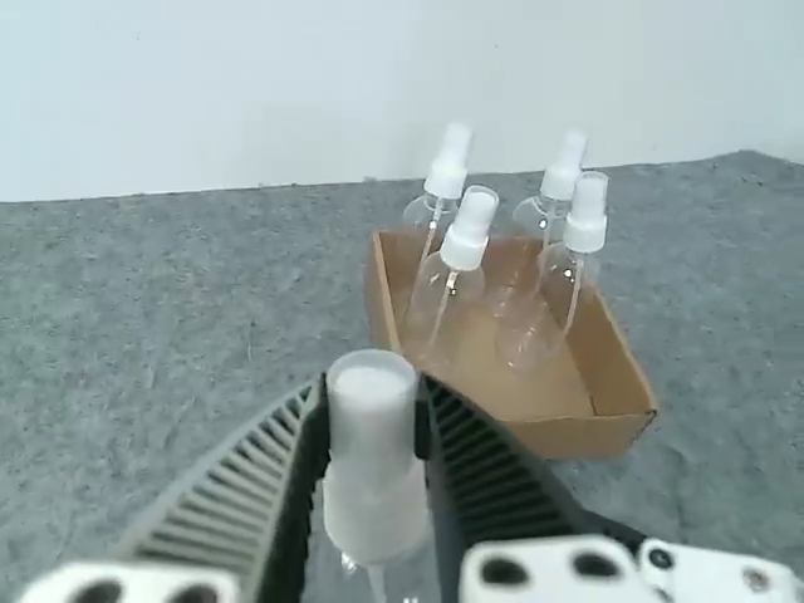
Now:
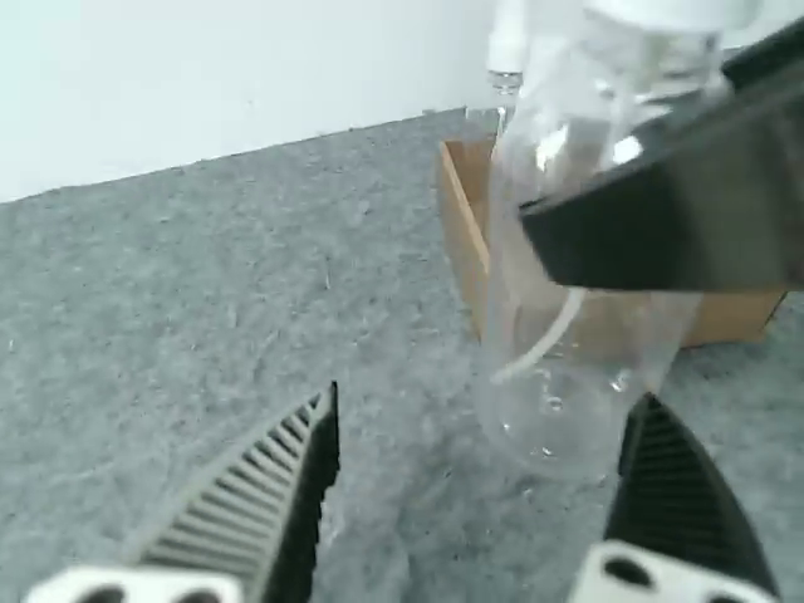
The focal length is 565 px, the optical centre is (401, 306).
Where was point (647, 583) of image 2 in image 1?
on the gripper
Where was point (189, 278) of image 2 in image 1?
[110, 327]
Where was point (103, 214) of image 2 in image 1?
[27, 241]
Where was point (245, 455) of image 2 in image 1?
on the gripper
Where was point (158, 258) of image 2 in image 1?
[80, 300]
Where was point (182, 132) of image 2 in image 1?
[122, 164]
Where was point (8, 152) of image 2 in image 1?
out of view
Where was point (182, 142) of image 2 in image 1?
[120, 173]
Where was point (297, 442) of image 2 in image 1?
on the gripper
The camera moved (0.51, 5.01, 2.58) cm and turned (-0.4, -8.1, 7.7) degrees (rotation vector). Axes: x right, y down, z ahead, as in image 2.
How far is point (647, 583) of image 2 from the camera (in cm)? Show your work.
Match in image 1: it moves with the camera, so can't triangulate
Estimated depth ≈ 6.8 cm
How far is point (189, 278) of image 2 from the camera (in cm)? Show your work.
Match in image 1: (110, 327)
Lens distortion: small
With the camera's turn undone = (110, 327) rotated by (0.4, 8.1, -7.7) degrees = (209, 353)
Disparity in y = 353 − 278 = 75 px
Pixels from centre = 353 − 306 = 47 px
Depth = (focal length × move down − pixels from centre × move ahead) ÷ disparity = (565 × 5.01 − 47 × 2.58) ÷ 75 = (2830.65 − 121.26) ÷ 75 = 2709.39 ÷ 75 = 36.1 cm
